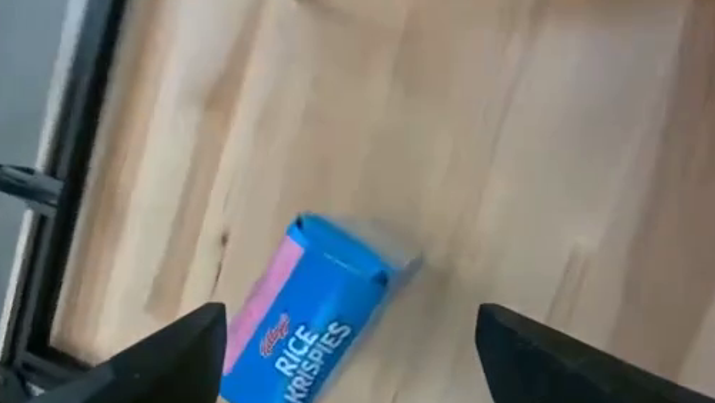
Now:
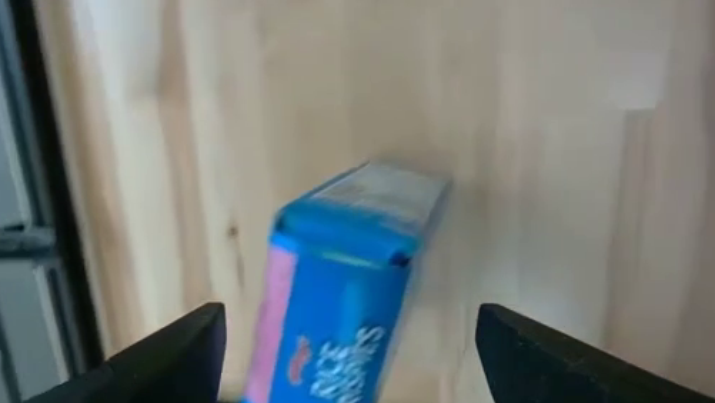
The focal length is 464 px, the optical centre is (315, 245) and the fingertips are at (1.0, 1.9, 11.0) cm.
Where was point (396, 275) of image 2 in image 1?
[375, 291]
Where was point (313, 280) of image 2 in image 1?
[311, 272]
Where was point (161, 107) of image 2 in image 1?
[204, 118]
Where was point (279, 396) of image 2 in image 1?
[245, 363]
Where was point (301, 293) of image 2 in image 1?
[298, 280]
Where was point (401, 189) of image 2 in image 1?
[387, 242]
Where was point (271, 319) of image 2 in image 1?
[265, 294]
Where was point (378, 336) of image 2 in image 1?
[344, 334]
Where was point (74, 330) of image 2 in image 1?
[39, 278]
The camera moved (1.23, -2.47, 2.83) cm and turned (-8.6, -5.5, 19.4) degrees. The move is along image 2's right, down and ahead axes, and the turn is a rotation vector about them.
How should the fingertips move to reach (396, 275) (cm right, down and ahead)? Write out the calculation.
Match in image 1: (375, 291)
Lens distortion: small
With the camera's turn undone = (375, 291) rotated by (8.6, 5.5, -19.4) degrees = (421, 192)
Parallax in y = 192 - 275 = -83 px
Pixels from centre = 192 - 245 = -53 px
Depth = (focal length * move down - pixels from centre * move ahead) / parallax = (464 * (-2.47) - (-53) * 2.83) / (-83) = (-1146.08 - (-149.99)) / (-83) = -996.09 / (-83) = 12.0 cm
Right of the camera = (x - centre x) * depth / focal length = (396 - 315) * 12.0 / 464 = 2.1 cm
Down from the camera = (y - centre y) * depth / focal length = (275 - 245) * 12.0 / 464 = 0.8 cm
Offset = (right, down, depth) - fingertips = (2.1, 0.8, 12.0) - (1.0, 1.9, 11.0) = (1.1, -1.1, 1.0) cm
If I closed now, would that point be between the fingertips? maybe
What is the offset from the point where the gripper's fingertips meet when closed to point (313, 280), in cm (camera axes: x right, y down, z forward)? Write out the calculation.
Match in image 1: (311, 272)
Lens distortion: small
With the camera's turn undone = (311, 272) rotated by (8.6, 5.5, -19.4) degrees = (352, 196)
Parallax in y = 196 - 280 = -84 px
Pixels from centre = 196 - 245 = -49 px
Depth = (focal length * move down - pixels from centre * move ahead) / parallax = (464 * (-2.47) - (-49) * 2.83) / (-84) = (-1146.08 - (-138.67)) / (-84) = -1007.41 / (-84) = 12.0 cm
Right of the camera = (x - centre x) * depth / focal length = (313 - 315) * 12.0 / 464 = -0.1 cm
Down from the camera = (y - centre y) * depth / focal length = (280 - 245) * 12.0 / 464 = 0.9 cm
Offset = (right, down, depth) - fingertips = (-0.1, 0.9, 12.0) - (1.0, 1.9, 11.0) = (-1.1, -1.0, 1.0) cm
If I closed now, would that point be between the fingertips? maybe
